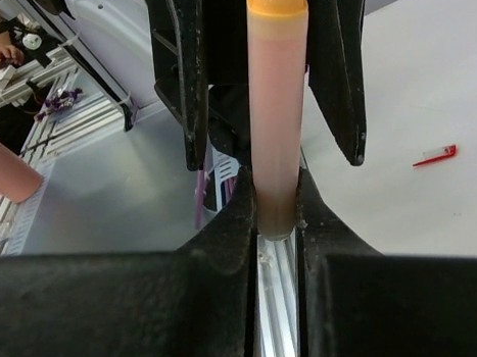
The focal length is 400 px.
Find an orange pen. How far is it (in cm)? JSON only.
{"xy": [277, 5], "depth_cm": 9.3}
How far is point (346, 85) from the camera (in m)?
0.118
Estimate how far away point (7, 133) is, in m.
1.115
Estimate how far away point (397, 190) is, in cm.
42.9
